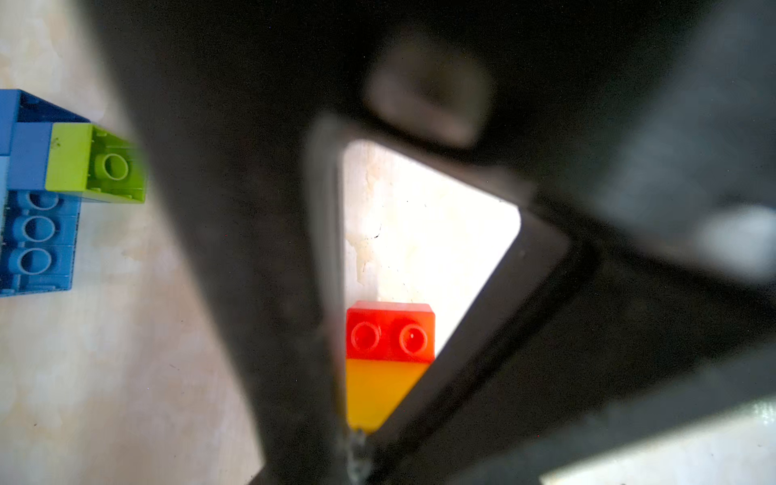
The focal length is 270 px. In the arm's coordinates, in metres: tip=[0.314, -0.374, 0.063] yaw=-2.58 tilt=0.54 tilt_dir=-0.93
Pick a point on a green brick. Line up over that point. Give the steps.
Green brick: pixel (95, 169)
Going straight down, the gripper lands at: (395, 338)
Gap right in the picture ≈ -0.149 m
Gap up in the picture ≈ 0.084 m
Picture right, in the arm's axes = (cos(yaw), sin(yaw)) = (cos(-2.58), sin(-2.58)) = (-0.846, -0.533)
Picture up, in the arm's axes = (-sin(yaw), cos(yaw)) = (0.533, -0.846)
Move = gap right × picture right + gap up × picture up = -0.149 × (-0.846, -0.533) + 0.084 × (0.533, -0.846) = (0.171, 0.008) m
New position = tip + move = (0.314, -0.374) + (0.171, 0.008) = (0.485, -0.366) m
Distance to move = √(0.171² + 0.008²) = 0.171 m
Already lined up (within 0.02 m)? 0.171 ≥ 0.02, so no
